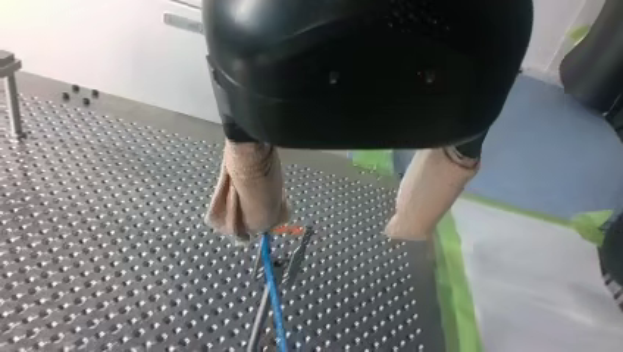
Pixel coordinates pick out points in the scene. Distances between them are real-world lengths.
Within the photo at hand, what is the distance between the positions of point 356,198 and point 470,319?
9.17 inches

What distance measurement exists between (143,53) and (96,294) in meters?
0.783

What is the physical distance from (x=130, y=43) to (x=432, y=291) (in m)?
0.890

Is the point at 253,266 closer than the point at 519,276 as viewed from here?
Yes

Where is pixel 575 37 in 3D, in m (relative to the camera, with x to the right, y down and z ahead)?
(0.686, -0.405, 1.188)

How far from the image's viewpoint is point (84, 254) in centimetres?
44.9

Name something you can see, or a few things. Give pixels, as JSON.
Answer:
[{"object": "cable", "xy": [271, 285]}]

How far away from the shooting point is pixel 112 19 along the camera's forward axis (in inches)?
40.02

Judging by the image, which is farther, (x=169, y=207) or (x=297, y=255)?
(x=169, y=207)

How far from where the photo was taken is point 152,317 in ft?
1.359

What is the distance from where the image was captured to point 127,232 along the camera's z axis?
487 mm

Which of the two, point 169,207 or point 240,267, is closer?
point 240,267

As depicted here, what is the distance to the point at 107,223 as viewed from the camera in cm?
49.0

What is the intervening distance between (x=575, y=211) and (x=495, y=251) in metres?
0.253

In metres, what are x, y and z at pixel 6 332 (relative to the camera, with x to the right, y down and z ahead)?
(-0.256, 0.118, 0.367)

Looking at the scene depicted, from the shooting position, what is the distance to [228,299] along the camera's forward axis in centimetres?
45.2

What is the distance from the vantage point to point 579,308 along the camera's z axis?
60.6 cm

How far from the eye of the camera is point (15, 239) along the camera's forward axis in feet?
1.446
